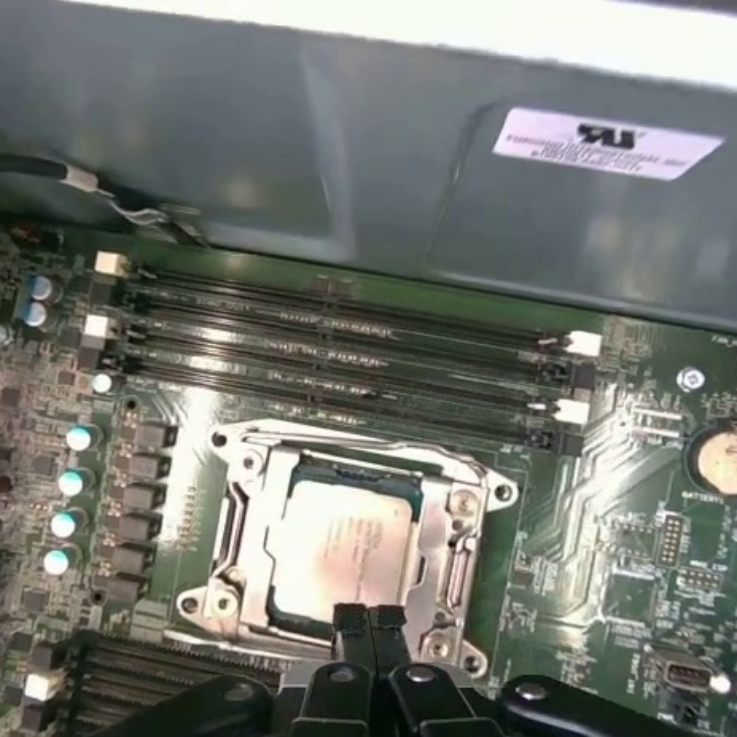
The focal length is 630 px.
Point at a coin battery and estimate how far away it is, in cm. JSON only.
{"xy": [725, 459], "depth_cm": 19.4}
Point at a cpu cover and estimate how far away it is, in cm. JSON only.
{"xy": [239, 516], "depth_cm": 20.4}
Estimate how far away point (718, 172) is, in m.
0.098
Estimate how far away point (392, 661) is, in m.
0.124
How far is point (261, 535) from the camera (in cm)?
20.2
